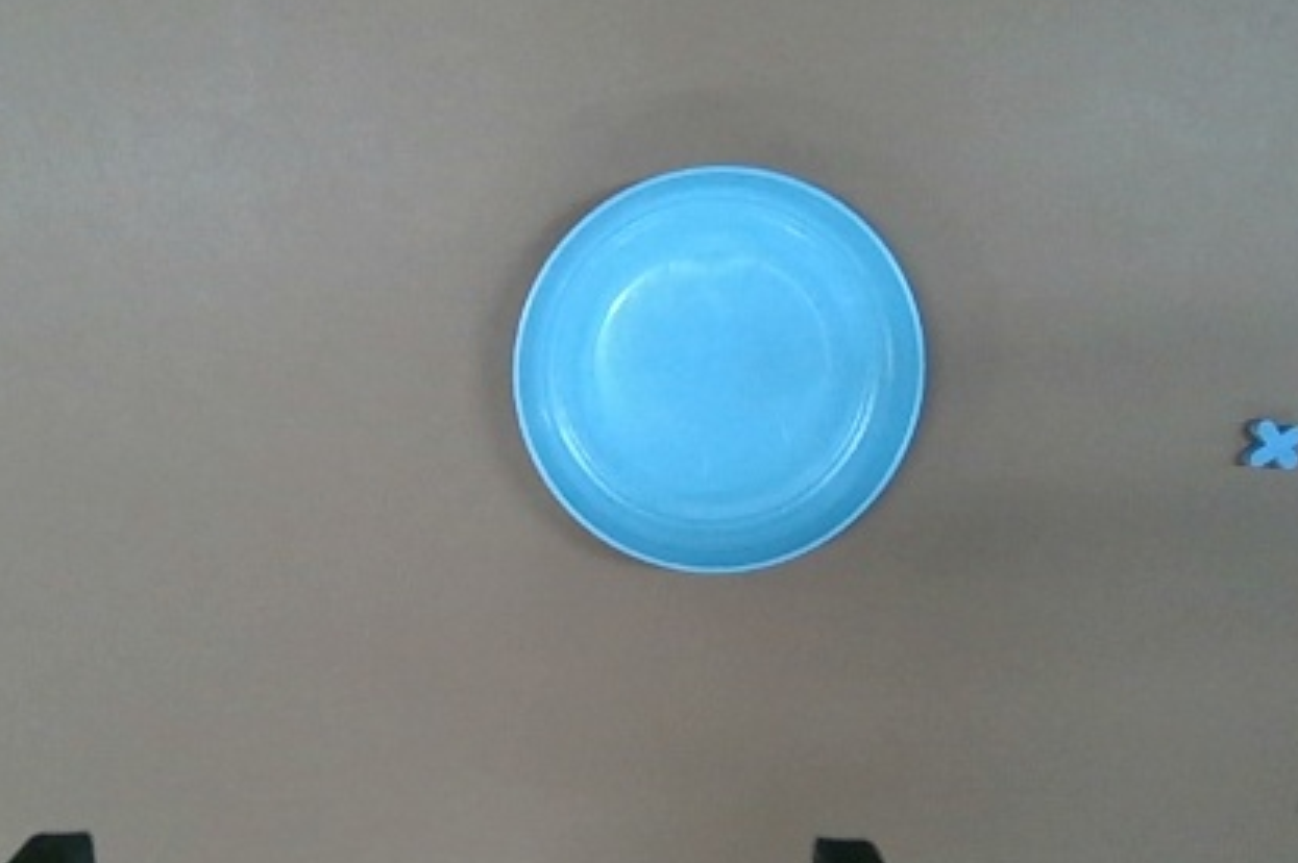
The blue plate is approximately 7.9 in in width.
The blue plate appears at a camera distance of 24.1 in.
